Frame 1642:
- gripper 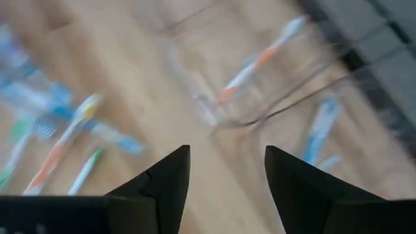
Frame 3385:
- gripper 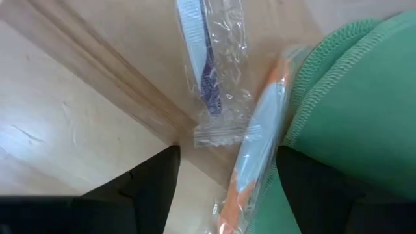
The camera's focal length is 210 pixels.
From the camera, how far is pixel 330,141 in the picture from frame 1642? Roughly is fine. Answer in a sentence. The camera is 0.31 meters from pixel 330,141 in the picture from frame 1642.
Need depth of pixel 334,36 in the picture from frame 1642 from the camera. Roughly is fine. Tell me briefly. Somewhere near 0.34 meters.
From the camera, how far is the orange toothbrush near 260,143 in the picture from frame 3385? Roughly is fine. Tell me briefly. About 0.10 meters.
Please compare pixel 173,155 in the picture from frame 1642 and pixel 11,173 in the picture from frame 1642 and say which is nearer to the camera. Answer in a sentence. That's pixel 173,155 in the picture from frame 1642.
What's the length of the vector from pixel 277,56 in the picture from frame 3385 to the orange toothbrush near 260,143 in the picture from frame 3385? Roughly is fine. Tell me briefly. Around 0.04 meters, point to point.
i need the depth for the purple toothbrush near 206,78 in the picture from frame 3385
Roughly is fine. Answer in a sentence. I'd say 0.09 meters.
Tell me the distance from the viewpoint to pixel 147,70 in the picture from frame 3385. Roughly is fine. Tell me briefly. 0.08 meters from the camera.
